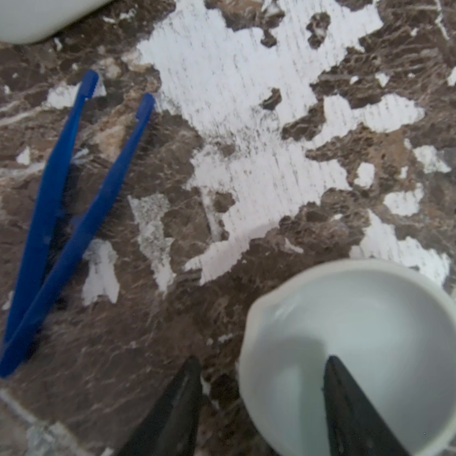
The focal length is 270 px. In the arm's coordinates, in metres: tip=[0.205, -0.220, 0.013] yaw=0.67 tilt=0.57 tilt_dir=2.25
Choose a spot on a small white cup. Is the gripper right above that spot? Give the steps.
Small white cup: at (367, 312)
Where the gripper would land: (258, 374)
Offset right in the picture: about 0.037 m
Offset up in the picture: about 0.019 m
Picture right, in the arm's axes = (cos(yaw), sin(yaw)) = (cos(0.67), sin(0.67)) = (0.784, 0.621)
Picture up, in the arm's axes = (-sin(yaw), cos(yaw)) = (-0.621, 0.784)
Move = offset right * picture right + offset up * picture up = 0.037 * (0.784, 0.621) + 0.019 * (-0.621, 0.784) = (0.017, 0.038) m
Target = tip + move = (0.205, -0.220) + (0.017, 0.038) = (0.222, -0.182) m
Length of the move = sqrt(0.017^2 + 0.038^2) = 0.042 m
Lined up (within 0.02 m)? 0.042 >= 0.02, so no
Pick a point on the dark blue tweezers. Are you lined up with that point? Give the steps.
Dark blue tweezers: at (35, 296)
Where the gripper would land: (258, 374)
Offset right in the picture: about -0.080 m
Offset up in the picture: about 0.024 m
Picture right, in the arm's axes = (cos(yaw), sin(yaw)) = (cos(0.67), sin(0.67)) = (0.784, 0.621)
Picture up, in the arm's axes = (-sin(yaw), cos(yaw)) = (-0.621, 0.784)
Move = offset right * picture right + offset up * picture up = -0.080 * (0.784, 0.621) + 0.024 * (-0.621, 0.784) = (-0.078, -0.031) m
Target = tip + move = (0.205, -0.220) + (-0.078, -0.031) = (0.127, -0.251) m
Length of the move = sqrt((-0.078)^2 + (-0.031)^2) = 0.084 m
Lined up (within 0.02 m)? 0.084 >= 0.02, so no
